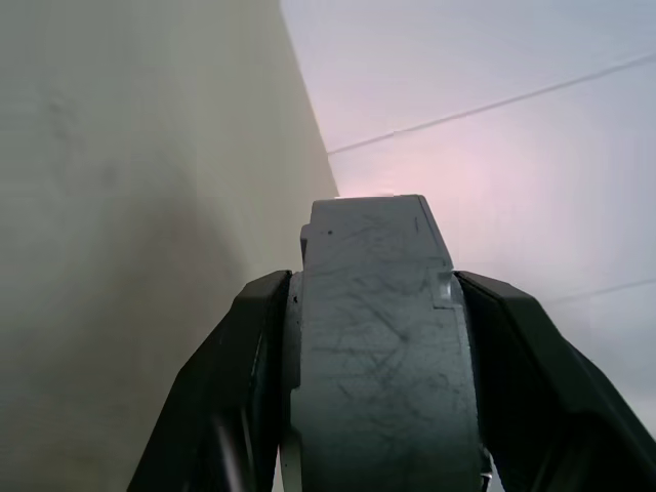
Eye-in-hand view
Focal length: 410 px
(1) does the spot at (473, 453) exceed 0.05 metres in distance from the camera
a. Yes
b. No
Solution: a.
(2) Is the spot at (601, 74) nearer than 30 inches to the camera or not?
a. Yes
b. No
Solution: a.
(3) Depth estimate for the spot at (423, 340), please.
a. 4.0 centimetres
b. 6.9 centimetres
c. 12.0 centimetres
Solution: b.
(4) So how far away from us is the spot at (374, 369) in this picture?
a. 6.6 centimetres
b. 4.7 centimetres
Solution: a.
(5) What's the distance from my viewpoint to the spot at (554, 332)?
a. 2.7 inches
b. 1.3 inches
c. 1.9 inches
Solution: a.
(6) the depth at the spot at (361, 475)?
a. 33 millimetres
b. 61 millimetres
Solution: b.
